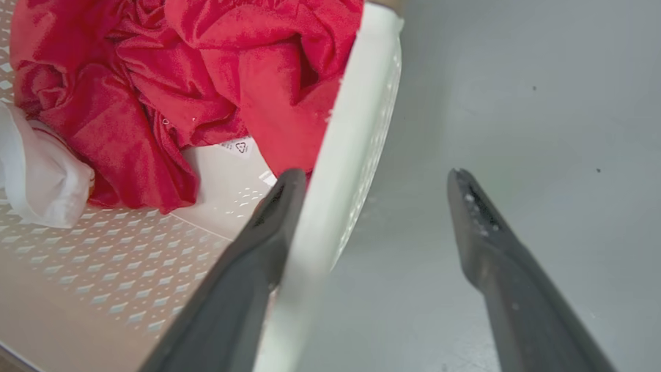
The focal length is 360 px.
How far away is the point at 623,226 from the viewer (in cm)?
23.1

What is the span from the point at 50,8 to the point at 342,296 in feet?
0.941

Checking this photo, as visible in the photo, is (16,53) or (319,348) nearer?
(16,53)

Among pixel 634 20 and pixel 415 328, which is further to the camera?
pixel 415 328

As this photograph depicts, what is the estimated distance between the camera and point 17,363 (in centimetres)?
17.5

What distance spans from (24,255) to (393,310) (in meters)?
0.251

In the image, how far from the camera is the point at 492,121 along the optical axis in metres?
0.250

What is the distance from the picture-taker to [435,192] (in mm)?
269

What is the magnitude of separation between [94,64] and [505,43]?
30.3cm

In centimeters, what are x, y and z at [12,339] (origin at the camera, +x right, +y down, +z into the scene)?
(-15.3, 7.4, 18.8)

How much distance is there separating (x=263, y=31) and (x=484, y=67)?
15.6cm

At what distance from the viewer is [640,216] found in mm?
227

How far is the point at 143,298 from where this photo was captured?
233 mm

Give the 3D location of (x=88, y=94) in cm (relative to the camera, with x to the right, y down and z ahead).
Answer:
(-18.3, -6.9, 28.3)

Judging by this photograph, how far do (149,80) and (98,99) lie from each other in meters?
0.046

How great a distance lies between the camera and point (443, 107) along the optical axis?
25.9 centimetres

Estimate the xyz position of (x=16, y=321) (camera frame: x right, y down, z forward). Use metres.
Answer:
(-0.160, 0.069, 0.199)

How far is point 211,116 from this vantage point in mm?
268

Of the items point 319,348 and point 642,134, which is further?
point 319,348

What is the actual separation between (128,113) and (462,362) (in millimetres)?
320

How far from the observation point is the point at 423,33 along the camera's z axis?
0.257 metres
